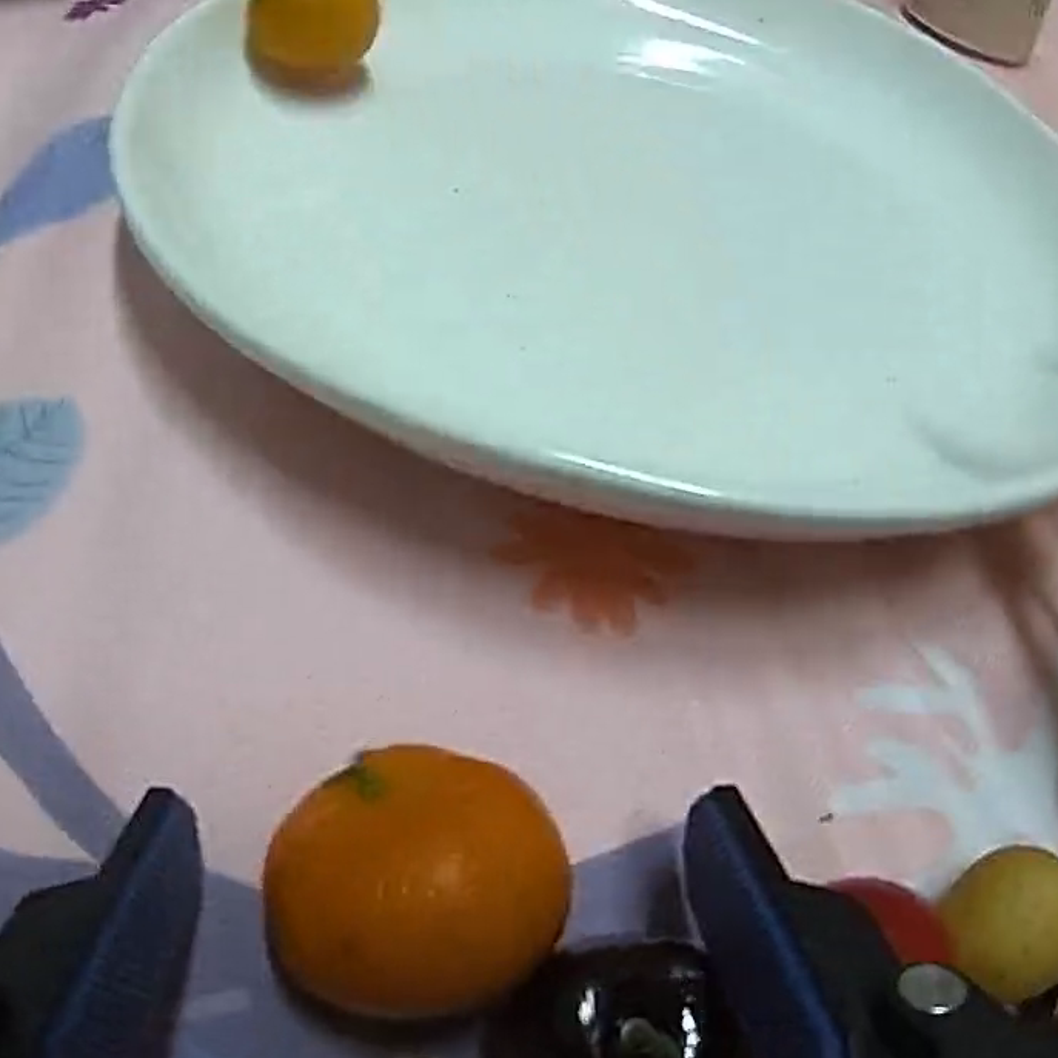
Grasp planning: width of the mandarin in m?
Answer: Roughly 0.038 m
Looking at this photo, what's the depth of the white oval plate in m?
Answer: Roughly 0.195 m
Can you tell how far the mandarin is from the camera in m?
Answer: Roughly 0.102 m
